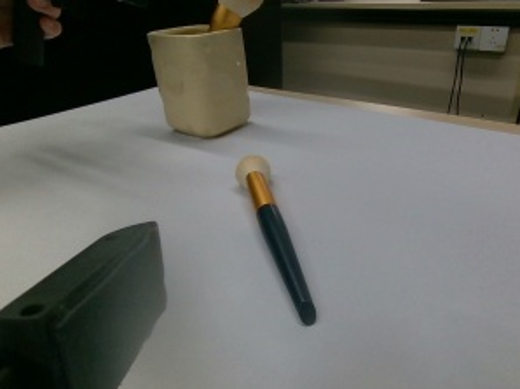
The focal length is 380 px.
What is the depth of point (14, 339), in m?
0.054
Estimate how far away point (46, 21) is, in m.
0.352
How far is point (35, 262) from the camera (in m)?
0.243
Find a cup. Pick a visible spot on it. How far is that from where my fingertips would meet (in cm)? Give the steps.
Where the fingertips would meet: at (343, 231), depth ≈ 11.2 cm
Cup: at (201, 79), depth ≈ 38.9 cm
Forward = object depth - fingertip depth = 38.9 - 11.2 = 27.7 cm
Right of the fingertips ≈ -12.4 cm
Down from the fingertips ≈ -14.0 cm
Total distance = √(forward² + right² + down²) = √(27.7² + (-12.4)² + (-14.0)²) = 33.4 cm
